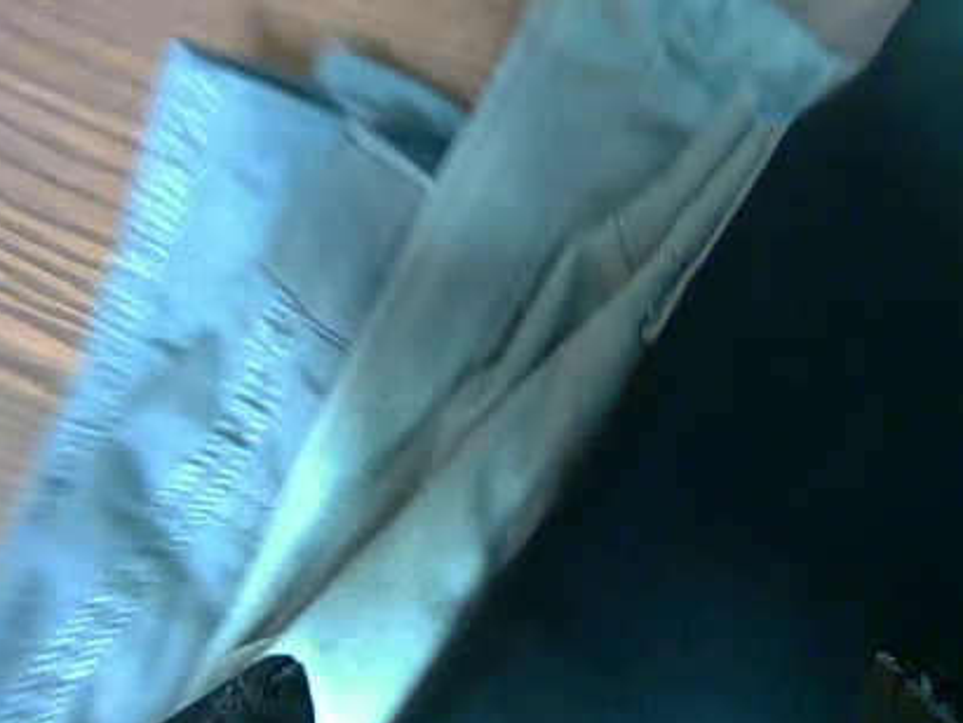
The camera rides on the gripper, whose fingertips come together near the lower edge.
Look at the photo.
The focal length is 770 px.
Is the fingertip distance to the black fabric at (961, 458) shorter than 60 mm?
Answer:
no
